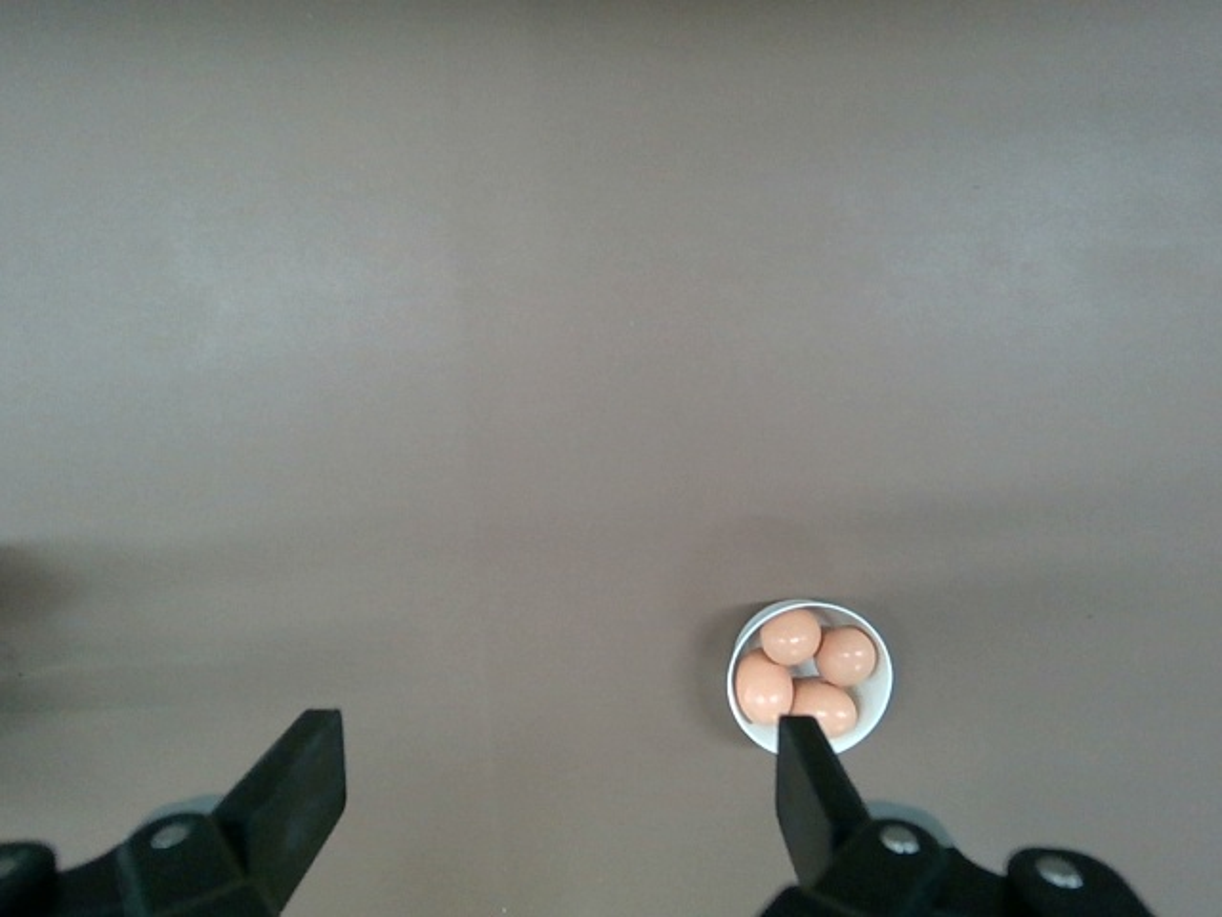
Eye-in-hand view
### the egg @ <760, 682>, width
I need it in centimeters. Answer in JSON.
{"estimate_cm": 4.0}

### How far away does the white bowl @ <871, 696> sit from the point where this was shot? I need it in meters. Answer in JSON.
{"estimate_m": 0.534}

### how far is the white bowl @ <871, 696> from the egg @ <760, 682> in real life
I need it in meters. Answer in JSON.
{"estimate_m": 0.084}

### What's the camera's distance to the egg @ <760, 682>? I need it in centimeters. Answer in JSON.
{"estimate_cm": 52.4}

